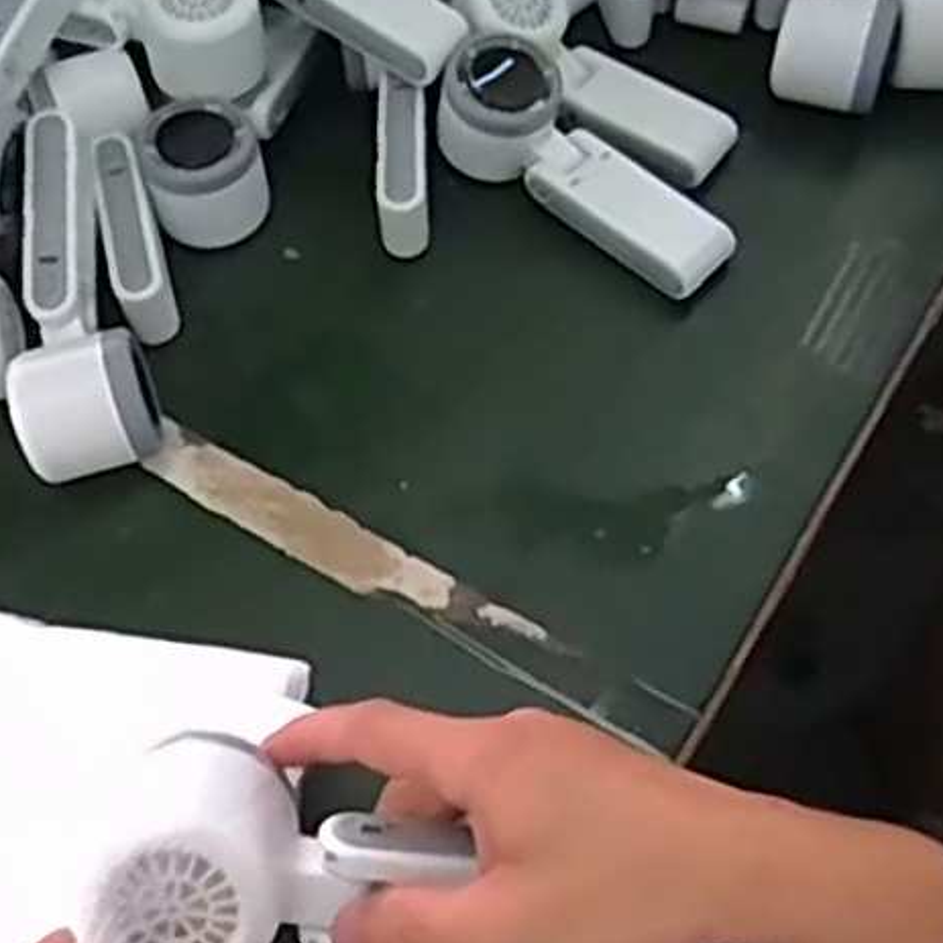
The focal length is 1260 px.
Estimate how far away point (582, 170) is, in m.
0.585
